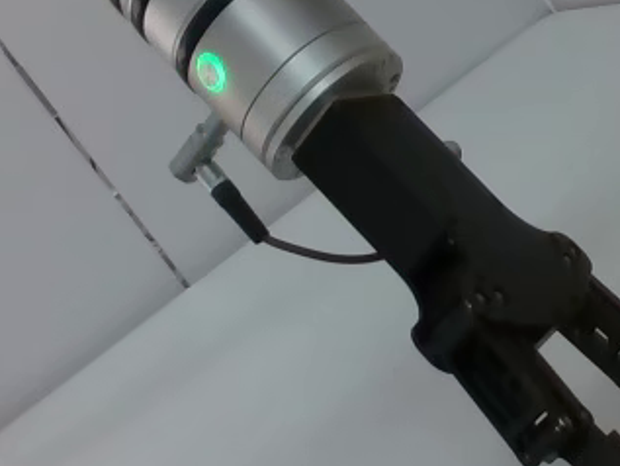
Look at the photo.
Q: I'm trying to tell which is farther from the camera, the surface at 525,122 or the surface at 531,449.
A: surface at 525,122
Q: What is the distance between the surface at 531,449 and the surface at 392,324, measured point to point (metres)?
A: 0.323
Q: Estimate the distance between the camera and the surface at 480,173. [metres]
A: 0.795
Q: What is the Euclidean distance between the surface at 484,314 and the surface at 531,433 (metres)?
A: 0.038
Q: Which object lies further away from the lens, the surface at 531,433 or the surface at 392,324?
A: surface at 392,324
Q: Depth to the surface at 161,216, please. [metres]
A: 0.966
Q: Depth reading at the surface at 484,314 (metres)?
A: 0.354
